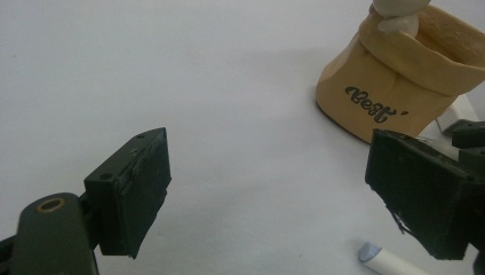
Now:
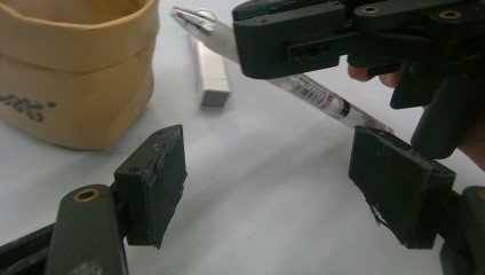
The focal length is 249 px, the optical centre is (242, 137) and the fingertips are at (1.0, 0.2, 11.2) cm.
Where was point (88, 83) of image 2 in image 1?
[437, 103]
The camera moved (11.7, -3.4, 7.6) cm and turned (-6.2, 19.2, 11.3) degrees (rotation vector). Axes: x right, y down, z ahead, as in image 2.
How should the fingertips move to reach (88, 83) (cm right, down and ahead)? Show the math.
Match in image 1: (437, 103)
Lens distortion: small
With the camera's turn undone = (437, 103) rotated by (6.2, -19.2, -11.3) degrees = (320, 58)
Disparity in x = 320 - 88 = 232 px
Pixels from centre = 320 - 242 = 78 px
Depth = (focal length · move right - pixels from centre · move ahead) / disparity = (249 · 11.7 - 78 · 7.6) / 232 = (2913.3 - 592.8) / 232 = 2320.5 / 232 = 10.0 cm
Right of the camera = (x - centre x) · depth / focal length = (88 - 242) · 10.0 / 249 = -6.2 cm
Down from the camera = (y - centre y) · depth / focal length = (83 - 137) · 10.0 / 249 = -2.2 cm
Offset = (right, down, depth) - fingertips = (-6.2, -2.2, 10.0) - (1.0, 0.2, 11.2) = (-7.2, -2.4, -1.2) cm
Between the fingers? no
